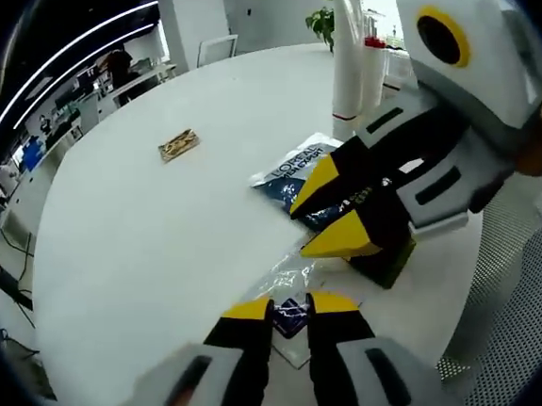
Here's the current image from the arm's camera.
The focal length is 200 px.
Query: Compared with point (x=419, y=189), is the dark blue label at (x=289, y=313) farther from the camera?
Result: Yes.
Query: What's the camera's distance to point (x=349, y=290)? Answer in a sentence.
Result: The z-distance from the camera to point (x=349, y=290) is 4.8 inches.
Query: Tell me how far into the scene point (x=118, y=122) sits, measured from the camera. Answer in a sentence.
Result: The depth of point (x=118, y=122) is 19.1 inches.
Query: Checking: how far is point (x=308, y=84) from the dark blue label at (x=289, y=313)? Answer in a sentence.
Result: In the real scene, point (x=308, y=84) and the dark blue label at (x=289, y=313) are separated by 17.4 inches, point to point.
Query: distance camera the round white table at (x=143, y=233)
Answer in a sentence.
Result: The camera depth at the round white table at (x=143, y=233) is 6.9 inches.
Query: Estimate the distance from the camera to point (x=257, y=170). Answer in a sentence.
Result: Looking through the camera, point (x=257, y=170) is about 8.3 inches away.
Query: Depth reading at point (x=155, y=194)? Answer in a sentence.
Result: Looking through the camera, point (x=155, y=194) is about 8.3 inches away.
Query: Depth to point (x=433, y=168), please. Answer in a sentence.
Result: The depth of point (x=433, y=168) is 2.8 inches.
